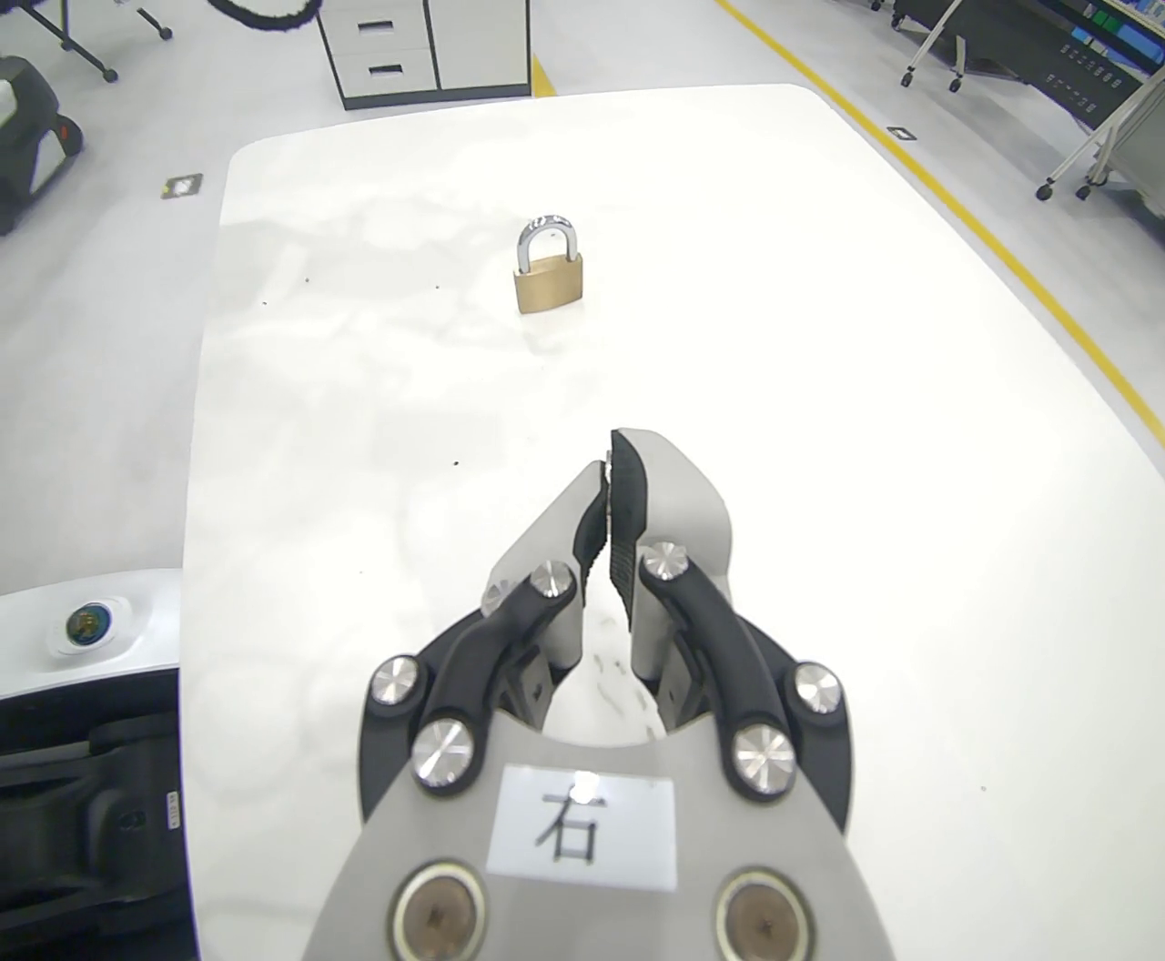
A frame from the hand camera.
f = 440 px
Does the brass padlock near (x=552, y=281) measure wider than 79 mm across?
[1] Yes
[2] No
2

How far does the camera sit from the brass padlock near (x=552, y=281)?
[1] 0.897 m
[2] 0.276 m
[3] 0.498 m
2

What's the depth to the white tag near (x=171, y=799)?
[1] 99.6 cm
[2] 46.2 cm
2

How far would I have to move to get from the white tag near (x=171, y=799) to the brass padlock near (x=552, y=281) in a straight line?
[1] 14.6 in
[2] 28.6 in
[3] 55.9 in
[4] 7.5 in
2

